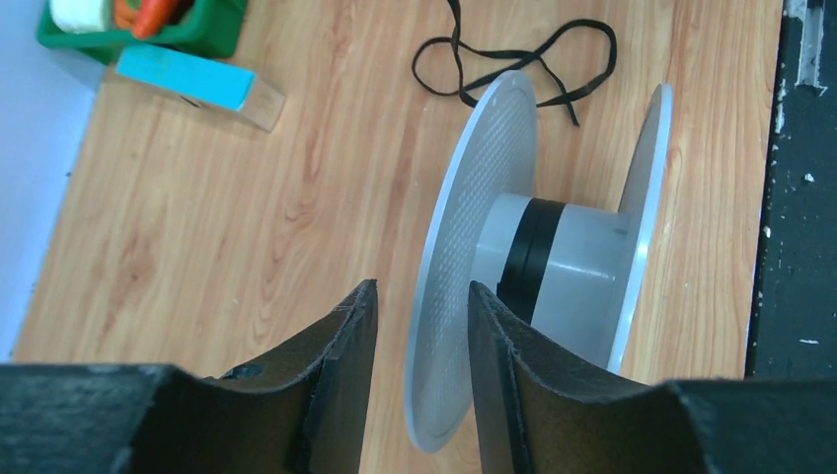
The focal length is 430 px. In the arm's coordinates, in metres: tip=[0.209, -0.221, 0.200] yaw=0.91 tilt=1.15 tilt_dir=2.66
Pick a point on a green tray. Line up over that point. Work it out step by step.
Green tray: pixel (204, 37)
Where the gripper would land: (424, 291)
Error right in the picture ≈ -0.287 m
Error up in the picture ≈ 0.276 m
Picture right, in the arm's axes = (cos(yaw), sin(yaw)) = (cos(0.91), sin(0.91)) = (0.614, 0.790)
Picture up, in the arm's axes = (-sin(yaw), cos(yaw)) = (-0.790, 0.614)
Move = error right * picture right + error up * picture up = -0.287 * (0.614, 0.790) + 0.276 * (-0.790, 0.614) = (-0.394, -0.057) m
Target = tip + move = (0.209, -0.221) + (-0.394, -0.057) = (-0.185, -0.278) m
Distance to move = sqrt((-0.394)^2 + (-0.057)^2) = 0.398 m
Already lined up (within 0.02 m)? 0.398 >= 0.02, so no
